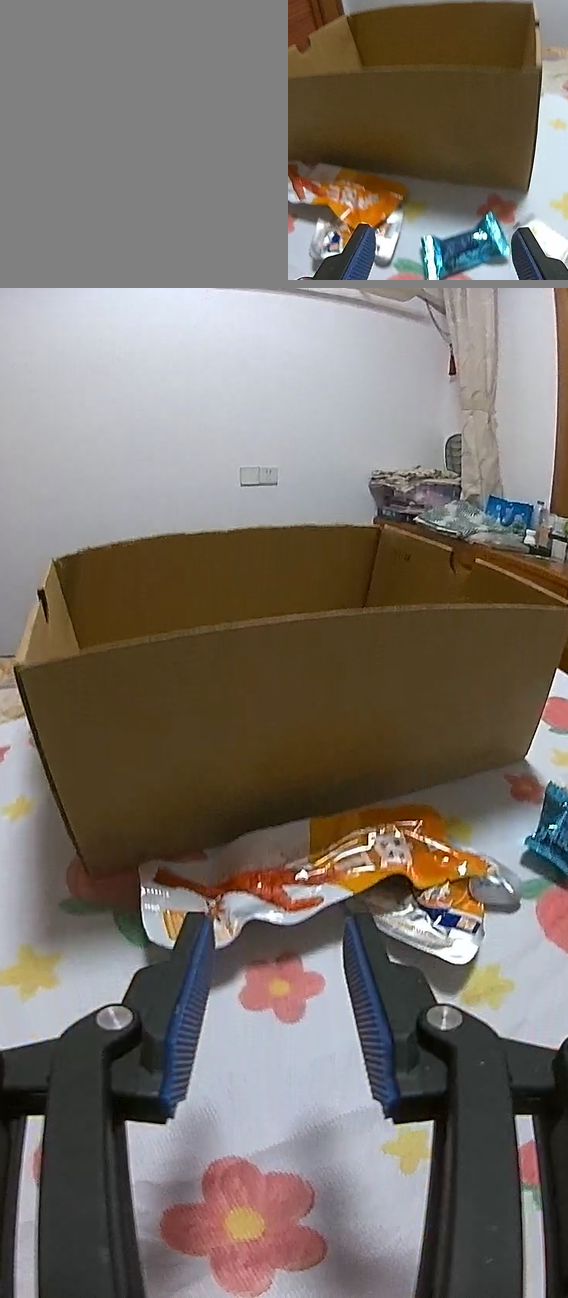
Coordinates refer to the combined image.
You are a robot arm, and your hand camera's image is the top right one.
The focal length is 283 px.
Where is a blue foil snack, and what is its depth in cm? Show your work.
Pixel: (464, 248)
Endpoints: (421, 260), (504, 235)
Span in pixels = √((504 - 421)² + (260 - 235)²) = 87 px
True span ≈ 6.7 cm
Distance = focal length · true span / span in pixels = 283 · 6.7 / 87 = 21.8 cm
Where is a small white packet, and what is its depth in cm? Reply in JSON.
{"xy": [552, 243], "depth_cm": 19.5}
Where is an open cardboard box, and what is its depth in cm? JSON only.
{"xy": [405, 123], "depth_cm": 23.3}
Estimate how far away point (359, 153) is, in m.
0.279
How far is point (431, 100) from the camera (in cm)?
20.9
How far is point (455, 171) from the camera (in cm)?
26.1
